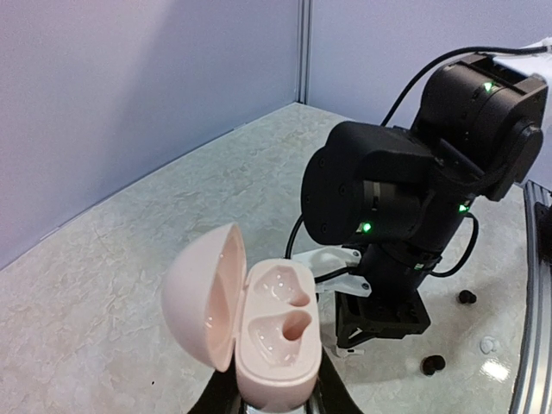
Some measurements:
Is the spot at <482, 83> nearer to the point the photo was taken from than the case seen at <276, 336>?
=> no
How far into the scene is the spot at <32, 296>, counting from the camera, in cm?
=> I'd say 32.0cm.
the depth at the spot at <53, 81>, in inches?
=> About 13.7in.
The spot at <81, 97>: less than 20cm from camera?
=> no
